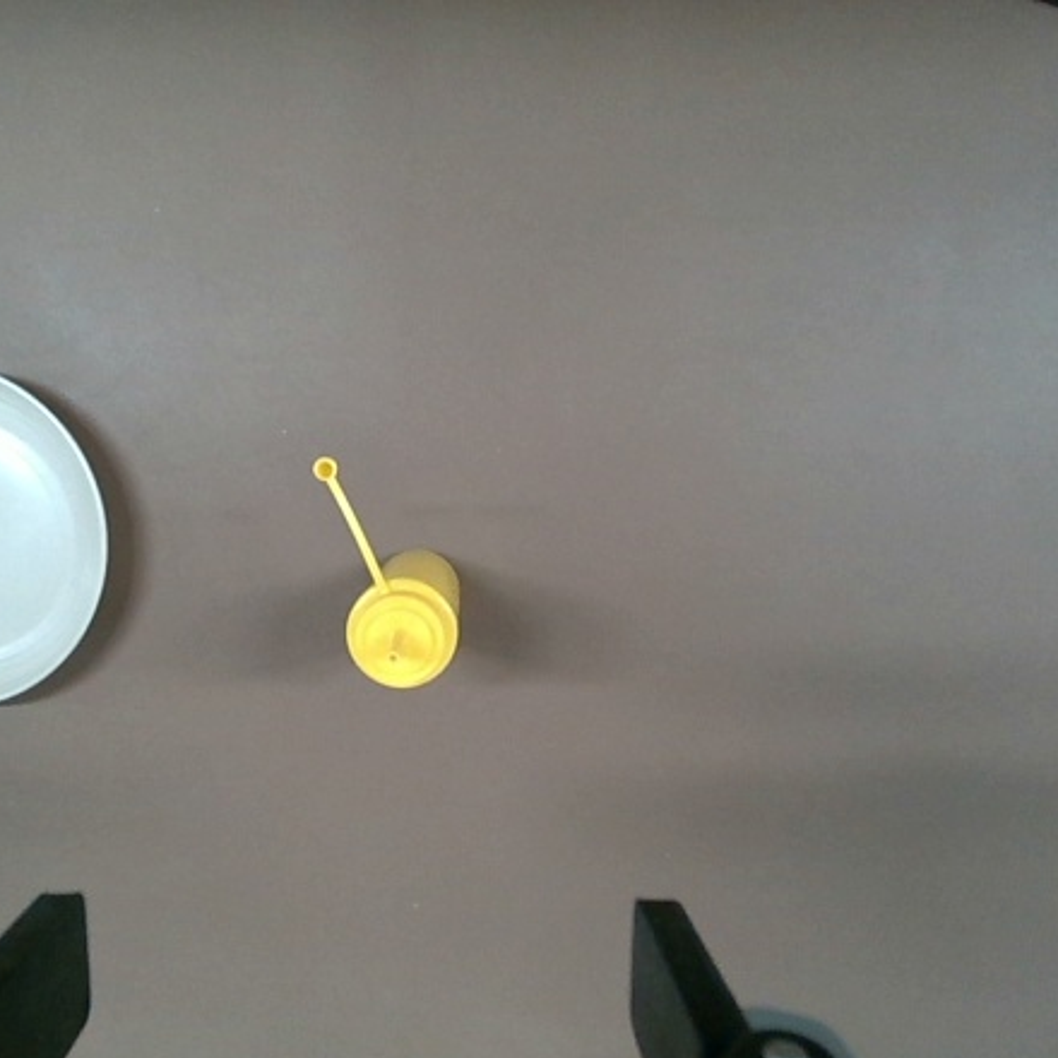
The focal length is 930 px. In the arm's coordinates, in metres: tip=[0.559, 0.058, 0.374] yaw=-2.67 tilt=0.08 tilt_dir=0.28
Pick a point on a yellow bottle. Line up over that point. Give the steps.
Yellow bottle: at (405, 619)
Where the gripper would land: (442, 667)
Error right in the picture ~ -0.015 m
Error up in the picture ~ 0.022 m
Picture right, in the arm's axes = (cos(yaw), sin(yaw)) = (cos(-2.67), sin(-2.67)) = (-0.891, -0.454)
Picture up, in the arm's axes = (-sin(yaw), cos(yaw)) = (0.454, -0.891)
Move = error right * picture right + error up * picture up = -0.015 * (-0.891, -0.454) + 0.022 * (0.454, -0.891) = (0.023, -0.013) m
New position = tip + move = (0.559, 0.058) + (0.023, -0.013) = (0.582, 0.045) m
Length of the move = sqrt(0.023**2 + (-0.013)**2) = 0.026 m
Lined up before moving (within 0.02 m)? 0.026 >= 0.02, so no
